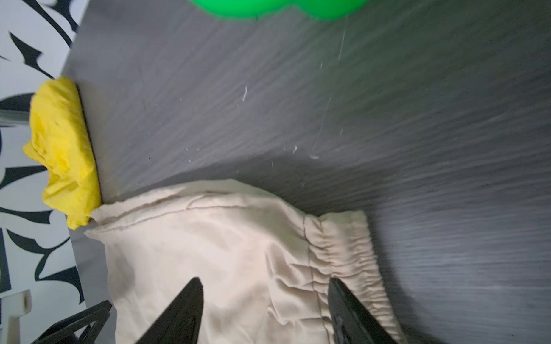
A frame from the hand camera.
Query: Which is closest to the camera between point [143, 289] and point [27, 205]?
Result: point [143, 289]
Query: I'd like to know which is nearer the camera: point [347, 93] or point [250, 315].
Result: point [347, 93]
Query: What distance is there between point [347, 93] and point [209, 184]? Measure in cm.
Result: 15.3
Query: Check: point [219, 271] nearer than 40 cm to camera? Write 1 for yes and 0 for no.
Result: 1
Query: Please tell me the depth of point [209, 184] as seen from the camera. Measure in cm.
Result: 21.1
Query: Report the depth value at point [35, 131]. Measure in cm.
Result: 45.2
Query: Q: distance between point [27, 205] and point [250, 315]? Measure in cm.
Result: 83.5
